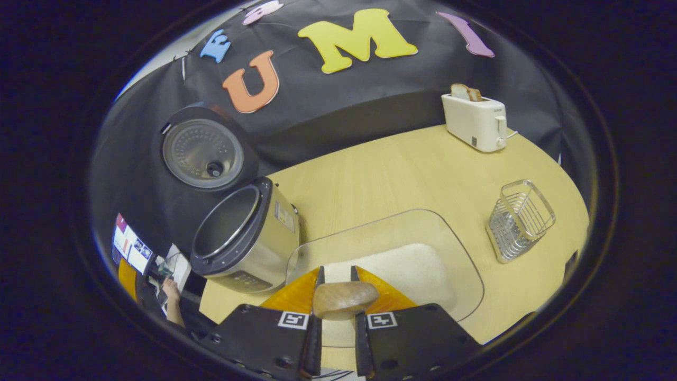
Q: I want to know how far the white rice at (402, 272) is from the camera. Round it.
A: approximately 23 centimeters
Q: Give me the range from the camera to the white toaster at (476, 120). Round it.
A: approximately 31 centimeters
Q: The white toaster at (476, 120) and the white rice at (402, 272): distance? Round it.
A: approximately 46 centimeters
